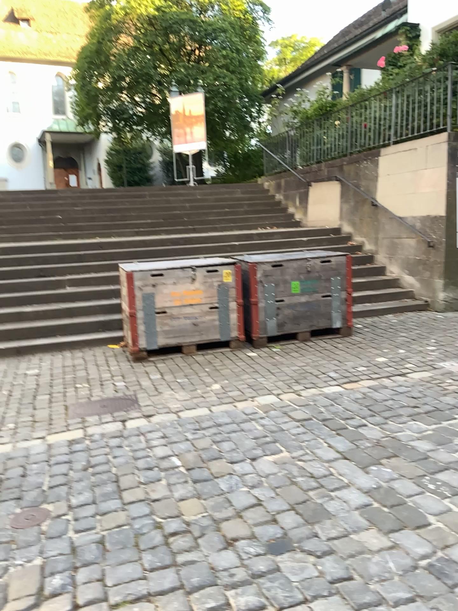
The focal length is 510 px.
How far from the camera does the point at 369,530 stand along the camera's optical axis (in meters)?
2.16

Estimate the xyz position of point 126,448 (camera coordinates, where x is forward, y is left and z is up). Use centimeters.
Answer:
(311, 62, -92)

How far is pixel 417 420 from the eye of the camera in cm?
331

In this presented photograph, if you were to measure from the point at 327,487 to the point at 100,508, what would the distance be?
1123 millimetres

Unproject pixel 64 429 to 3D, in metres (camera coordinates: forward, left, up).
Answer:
(3.46, 1.12, -0.89)

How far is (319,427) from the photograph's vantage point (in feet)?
10.7

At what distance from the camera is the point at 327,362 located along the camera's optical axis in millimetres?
4750

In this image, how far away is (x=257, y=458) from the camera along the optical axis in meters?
2.91

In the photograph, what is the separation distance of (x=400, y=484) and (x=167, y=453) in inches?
51.8

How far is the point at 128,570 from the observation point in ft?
6.59

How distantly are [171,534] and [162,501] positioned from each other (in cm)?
30

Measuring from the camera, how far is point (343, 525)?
7.27 ft

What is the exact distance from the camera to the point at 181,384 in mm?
4281

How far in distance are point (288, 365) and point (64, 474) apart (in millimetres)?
2446

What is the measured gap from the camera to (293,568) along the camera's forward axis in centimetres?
195

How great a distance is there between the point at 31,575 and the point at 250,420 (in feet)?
5.76

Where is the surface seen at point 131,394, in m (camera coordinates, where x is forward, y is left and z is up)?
(4.09, 0.78, -0.77)
